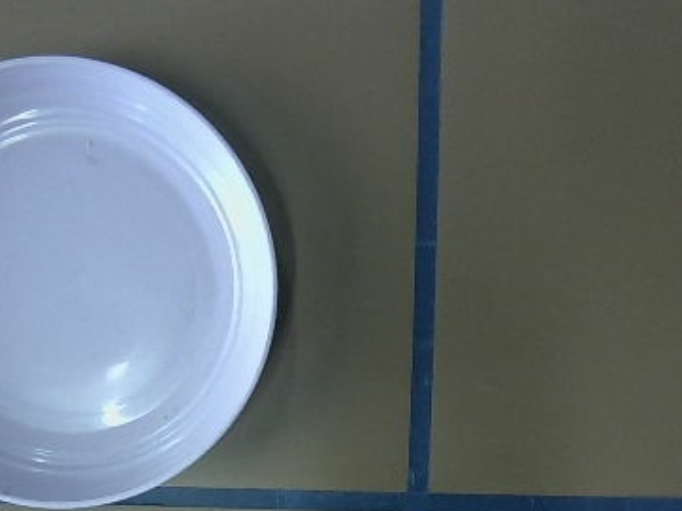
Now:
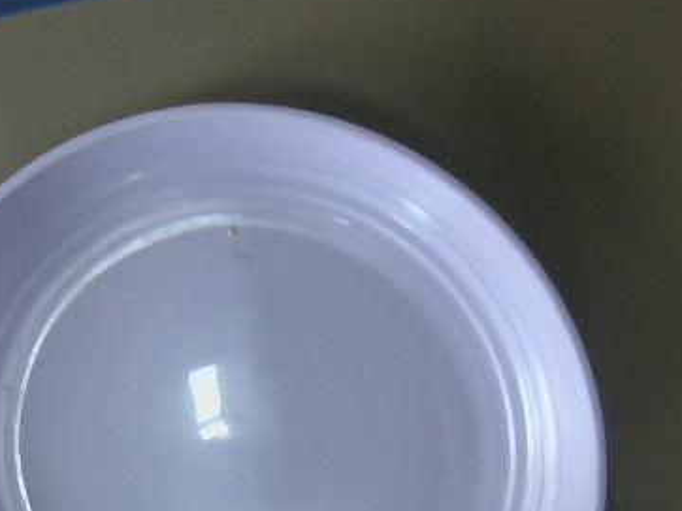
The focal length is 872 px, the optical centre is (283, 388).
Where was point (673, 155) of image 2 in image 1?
[355, 150]
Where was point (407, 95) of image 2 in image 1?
[207, 85]
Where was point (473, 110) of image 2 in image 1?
[244, 101]
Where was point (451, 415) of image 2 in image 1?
[201, 283]
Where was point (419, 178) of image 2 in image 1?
[195, 125]
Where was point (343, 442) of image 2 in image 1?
[133, 288]
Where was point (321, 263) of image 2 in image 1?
[138, 172]
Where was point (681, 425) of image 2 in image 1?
[341, 317]
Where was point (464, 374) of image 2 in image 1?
[213, 258]
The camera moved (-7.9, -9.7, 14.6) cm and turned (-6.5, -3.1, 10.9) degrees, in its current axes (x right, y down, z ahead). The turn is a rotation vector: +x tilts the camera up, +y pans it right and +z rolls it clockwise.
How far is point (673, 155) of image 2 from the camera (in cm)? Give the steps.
In image 1: (355, 150)
Lens distortion: small
Corrected for the turn = (355, 150) rotated by (6.5, 3.1, -10.9) degrees = (348, 24)
Disparity in x = 348 - 673 = -325 px
Pixels from centre = 348 - 283 = 65 px
Depth = (focal length · move right - pixels from centre · move ahead) / disparity = (872 · (-7.9) - 65 · 14.6) / (-325) = (-6888.8 - 949) / (-325) = -7837.8 / (-325) = 24.1 cm
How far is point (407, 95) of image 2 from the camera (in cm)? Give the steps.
In image 1: (207, 85)
Lens distortion: small
Corrected for the turn = (207, 85) rotated by (6.5, 3.1, -10.9) degrees = (184, -12)
Disparity in x = 184 - 407 = -223 px
Pixels from centre = 184 - 283 = -99 px
Depth = (focal length · move right - pixels from centre · move ahead) / disparity = (872 · (-7.9) - (-99) · 14.6) / (-223) = (-6888.8 - (-1445.4)) / (-223) = -5443.4 / (-223) = 24.4 cm
